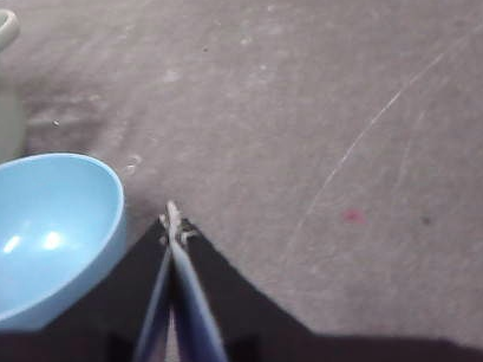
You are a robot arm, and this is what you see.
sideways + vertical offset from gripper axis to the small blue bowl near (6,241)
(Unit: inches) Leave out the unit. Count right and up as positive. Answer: [-3.9, -4.2]
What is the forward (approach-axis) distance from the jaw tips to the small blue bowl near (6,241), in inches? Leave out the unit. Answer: 6.2
